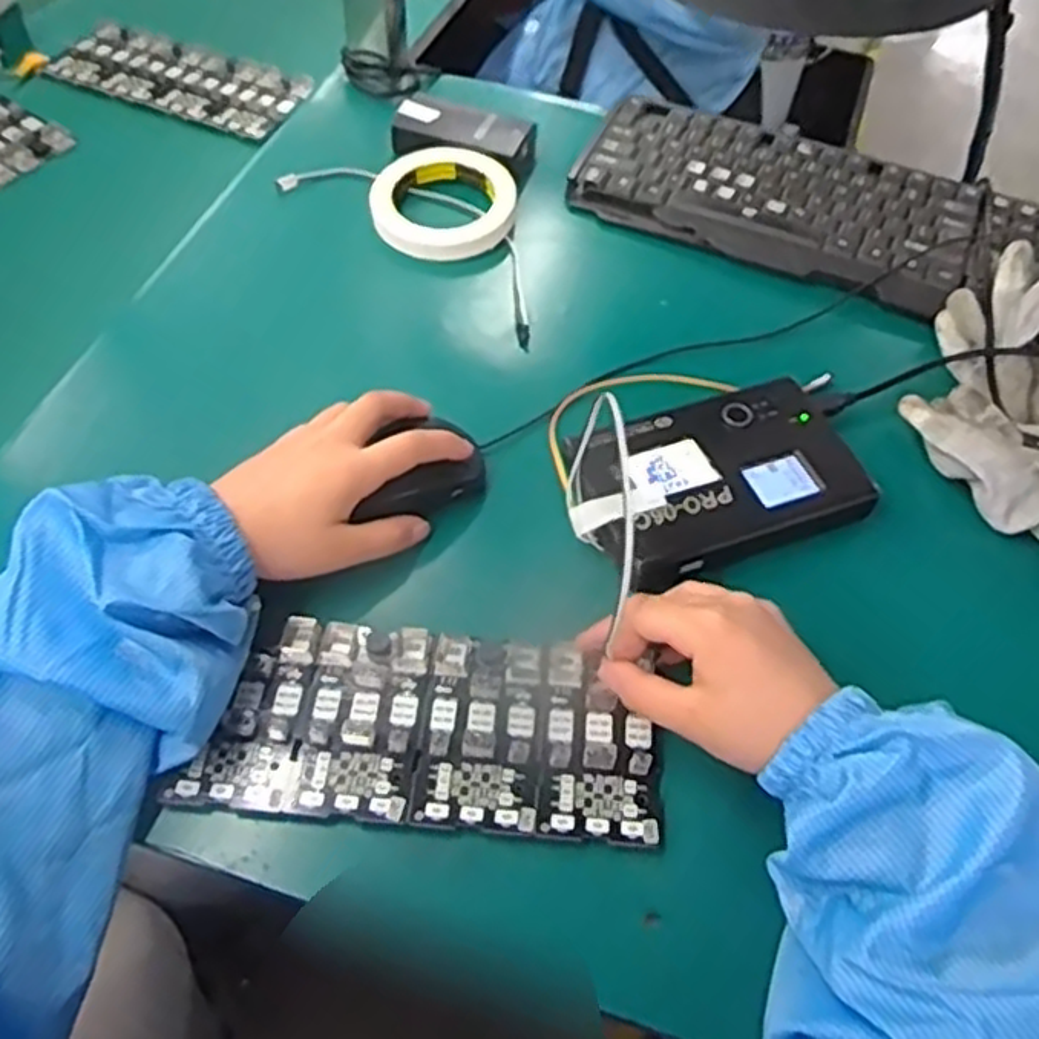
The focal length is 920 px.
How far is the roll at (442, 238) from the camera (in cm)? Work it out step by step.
Endpoints: (368, 202), (517, 202)
True span ~ 11.1 cm
Span in pixels = 517 - 368 = 149 px
Distance = focal length * true span / span in pixels = 920 * 11.1 / 149 = 68.5 cm
